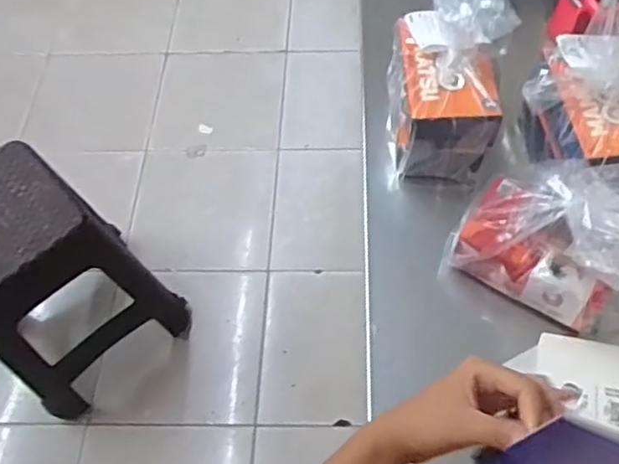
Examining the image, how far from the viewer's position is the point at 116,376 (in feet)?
5.004

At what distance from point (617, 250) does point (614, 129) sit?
212mm

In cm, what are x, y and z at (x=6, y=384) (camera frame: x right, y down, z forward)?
(-73.0, 36.8, 157.7)

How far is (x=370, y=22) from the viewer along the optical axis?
0.953 m

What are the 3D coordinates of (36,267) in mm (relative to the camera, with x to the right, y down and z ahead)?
(-495, 64, 1182)

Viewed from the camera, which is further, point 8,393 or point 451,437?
point 8,393

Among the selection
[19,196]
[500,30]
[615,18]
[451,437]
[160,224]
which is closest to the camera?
[451,437]

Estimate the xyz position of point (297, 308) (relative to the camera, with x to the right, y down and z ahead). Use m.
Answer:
(-0.027, 0.192, 1.593)

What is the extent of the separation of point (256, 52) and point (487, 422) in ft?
5.769

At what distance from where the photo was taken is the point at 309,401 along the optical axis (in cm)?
149.8

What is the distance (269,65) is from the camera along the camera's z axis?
1.978 meters

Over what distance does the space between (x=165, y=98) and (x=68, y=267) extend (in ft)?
2.679

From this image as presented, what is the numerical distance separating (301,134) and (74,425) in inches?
37.87

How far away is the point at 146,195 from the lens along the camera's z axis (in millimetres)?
1776

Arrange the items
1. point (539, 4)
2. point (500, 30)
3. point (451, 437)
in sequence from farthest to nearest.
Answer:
point (539, 4)
point (500, 30)
point (451, 437)

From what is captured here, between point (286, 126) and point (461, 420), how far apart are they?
1510mm

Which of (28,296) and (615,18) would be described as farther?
(28,296)

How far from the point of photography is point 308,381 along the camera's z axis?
1513 millimetres

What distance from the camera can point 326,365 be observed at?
4.949ft

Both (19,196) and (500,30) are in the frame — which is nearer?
(500,30)

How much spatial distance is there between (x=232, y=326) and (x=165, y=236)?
34.6 centimetres

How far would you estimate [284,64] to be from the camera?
1.976 metres

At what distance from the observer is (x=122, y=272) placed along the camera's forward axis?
1377 mm
